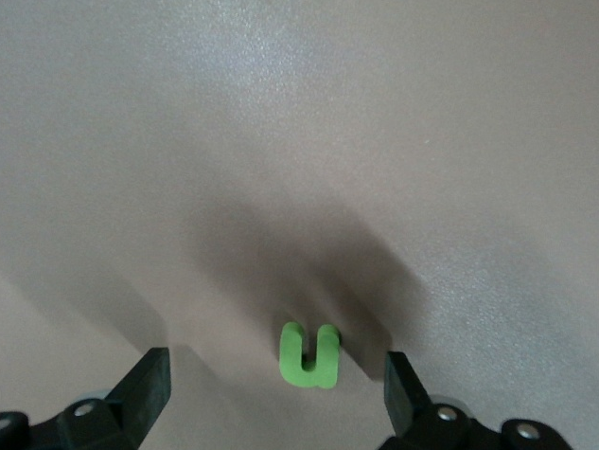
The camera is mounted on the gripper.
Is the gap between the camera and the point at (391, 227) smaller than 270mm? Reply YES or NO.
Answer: YES
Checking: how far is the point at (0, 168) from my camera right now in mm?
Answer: 148mm
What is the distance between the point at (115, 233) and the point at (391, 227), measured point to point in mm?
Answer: 110mm
